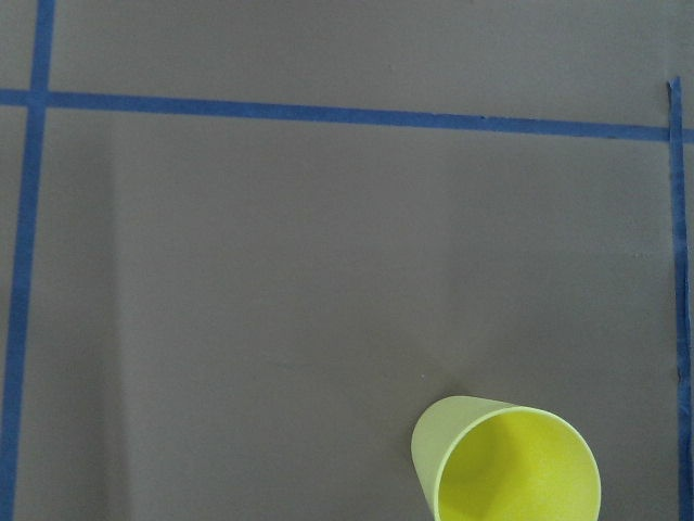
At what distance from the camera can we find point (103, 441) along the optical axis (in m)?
0.28

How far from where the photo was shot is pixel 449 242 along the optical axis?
30.9cm

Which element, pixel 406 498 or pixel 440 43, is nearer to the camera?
pixel 406 498

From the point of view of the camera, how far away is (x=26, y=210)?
281 millimetres

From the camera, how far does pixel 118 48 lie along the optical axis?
11.60 inches

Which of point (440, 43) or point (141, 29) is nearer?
point (141, 29)

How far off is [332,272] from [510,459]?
0.14 meters

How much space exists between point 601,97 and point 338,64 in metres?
0.17

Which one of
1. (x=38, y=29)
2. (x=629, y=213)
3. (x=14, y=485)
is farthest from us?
(x=629, y=213)

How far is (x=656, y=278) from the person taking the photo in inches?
12.76

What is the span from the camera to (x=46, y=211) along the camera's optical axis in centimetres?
28.3

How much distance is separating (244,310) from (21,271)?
4.88 inches

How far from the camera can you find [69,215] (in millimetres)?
284

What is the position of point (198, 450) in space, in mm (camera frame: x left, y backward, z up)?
(83, -282, -105)

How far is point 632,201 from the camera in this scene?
326mm

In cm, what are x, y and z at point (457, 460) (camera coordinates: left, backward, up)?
(-6.4, -29.4, -11.5)

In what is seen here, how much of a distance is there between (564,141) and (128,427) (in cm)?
31.3

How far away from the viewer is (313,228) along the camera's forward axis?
0.984 feet

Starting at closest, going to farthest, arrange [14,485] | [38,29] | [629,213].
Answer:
[14,485]
[38,29]
[629,213]

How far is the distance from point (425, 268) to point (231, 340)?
12.2 centimetres

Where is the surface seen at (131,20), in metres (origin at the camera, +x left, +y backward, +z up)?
(0.127, -0.297, 0.144)

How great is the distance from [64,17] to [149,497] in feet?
0.91

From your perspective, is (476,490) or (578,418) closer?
(476,490)
